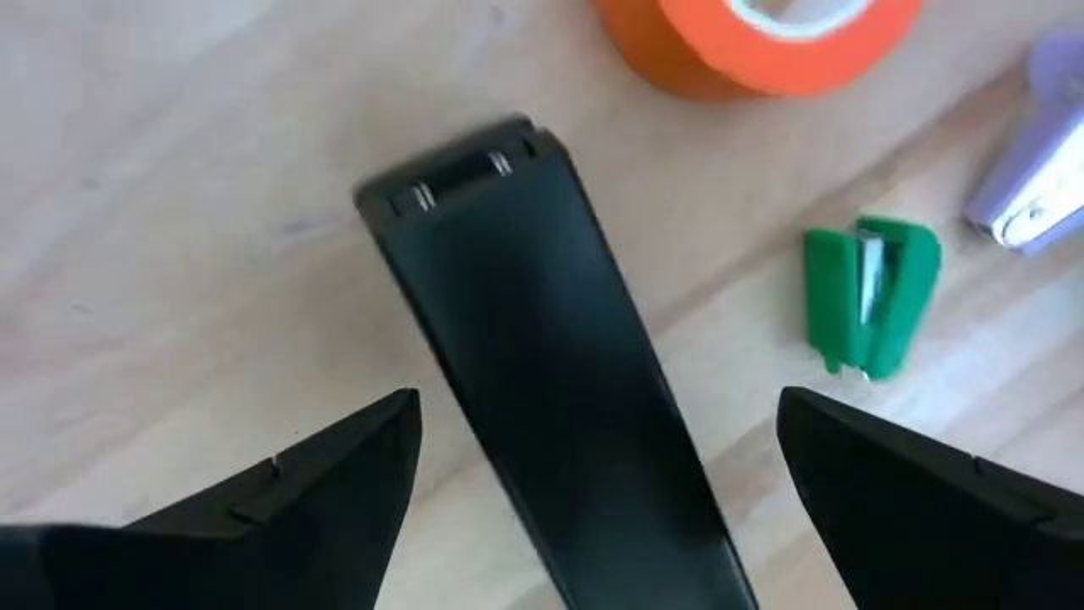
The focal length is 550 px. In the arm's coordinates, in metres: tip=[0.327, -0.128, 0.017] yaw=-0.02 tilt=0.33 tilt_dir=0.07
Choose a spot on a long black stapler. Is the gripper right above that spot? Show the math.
Long black stapler: pixel (542, 373)
Where the gripper would land: (597, 406)
Offset right in the picture ≈ -0.013 m
Offset up in the picture ≈ 0.012 m
Picture right, in the arm's axes = (cos(yaw), sin(yaw)) = (cos(-0.02), sin(-0.02)) = (1.000, -0.020)
Picture up, in the arm's axes = (-sin(yaw), cos(yaw)) = (0.020, 1.000)
Move = offset right × picture right + offset up × picture up = -0.013 × (1.000, -0.020) + 0.012 × (0.020, 1.000) = (-0.013, 0.012) m
Target = tip + move = (0.327, -0.128) + (-0.013, 0.012) = (0.314, -0.116) m
Length of the move = √((-0.013)² + 0.012²) = 0.018 m
Lined up (within 0.02 m)? 0.018 < 0.02, so yes
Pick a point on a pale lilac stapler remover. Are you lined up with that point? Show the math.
Pale lilac stapler remover: pixel (1032, 144)
Where the gripper would land: (597, 406)
Offset right in the picture ≈ 0.114 m
Offset up in the picture ≈ 0.048 m
Picture right, in the arm's axes = (cos(yaw), sin(yaw)) = (cos(-0.02), sin(-0.02)) = (1.000, -0.020)
Picture up, in the arm's axes = (-sin(yaw), cos(yaw)) = (0.020, 1.000)
Move = offset right × picture right + offset up × picture up = 0.114 × (1.000, -0.020) + 0.048 × (0.020, 1.000) = (0.115, 0.046) m
Target = tip + move = (0.327, -0.128) + (0.115, 0.046) = (0.442, -0.082) m
Length of the move = √(0.115² + 0.046²) = 0.124 m
Lined up (within 0.02 m)? 0.124 ≥ 0.02, so no
